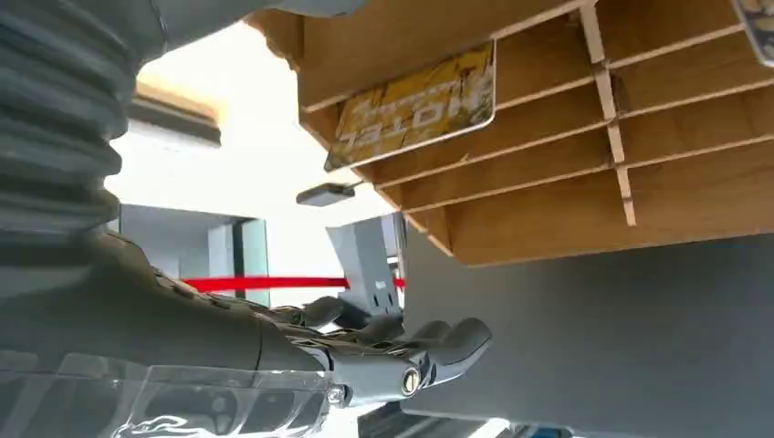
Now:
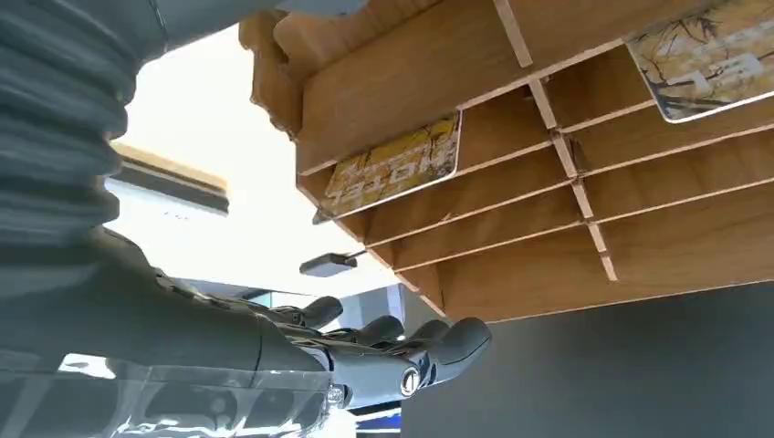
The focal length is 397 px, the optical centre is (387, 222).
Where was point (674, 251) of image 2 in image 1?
[699, 196]
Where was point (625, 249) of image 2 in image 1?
[646, 193]
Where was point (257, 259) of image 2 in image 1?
[253, 190]
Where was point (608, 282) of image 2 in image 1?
[626, 227]
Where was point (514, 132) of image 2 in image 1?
[550, 65]
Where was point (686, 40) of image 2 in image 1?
out of view
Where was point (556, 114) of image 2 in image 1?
[605, 46]
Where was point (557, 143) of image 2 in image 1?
[600, 80]
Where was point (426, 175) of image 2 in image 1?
[458, 120]
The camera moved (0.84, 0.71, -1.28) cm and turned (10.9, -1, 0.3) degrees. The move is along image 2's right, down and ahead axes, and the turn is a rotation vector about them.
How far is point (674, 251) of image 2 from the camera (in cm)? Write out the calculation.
In image 1: (699, 196)
Lens distortion: small
Corrected for the turn = (699, 196) rotated by (-10.9, 1, -0.3) degrees = (712, 270)
Parallax in x = 712 - 674 = 38 px
Pixels from centre = 712 - 387 = 325 px
Depth = (focal length * move right - pixels from centre * move ahead) / parallax = (397 * 0.84 - 325 * (-1.28)) / 38 = (333.48 - (-416)) / 38 = 749.48 / 38 = 19.7 cm
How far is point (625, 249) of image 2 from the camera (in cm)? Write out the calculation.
In image 1: (646, 193)
Lens distortion: small
Corrected for the turn = (646, 193) rotated by (-10.9, 1, -0.3) degrees = (657, 267)
Parallax in x = 657 - 625 = 32 px
Pixels from centre = 657 - 387 = 270 px
Depth = (focal length * move right - pixels from centre * move ahead) / parallax = (397 * 0.84 - 270 * (-1.28)) / 32 = (333.48 - (-345.6)) / 32 = 679.08 / 32 = 21.2 cm
